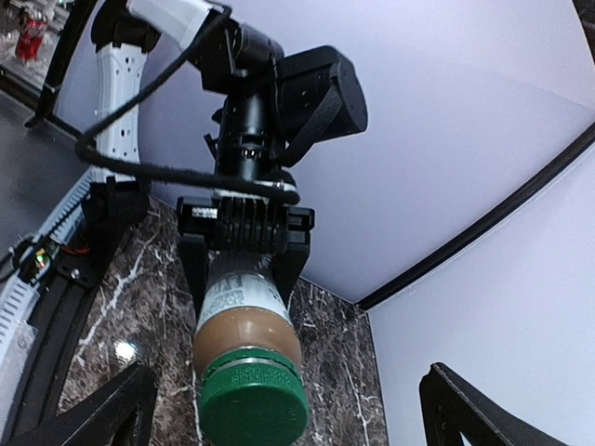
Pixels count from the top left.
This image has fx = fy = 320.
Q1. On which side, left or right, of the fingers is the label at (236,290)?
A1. left

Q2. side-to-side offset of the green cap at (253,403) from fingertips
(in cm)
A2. 1.2 cm to the left

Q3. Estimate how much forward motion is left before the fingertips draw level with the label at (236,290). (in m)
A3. 0.059 m

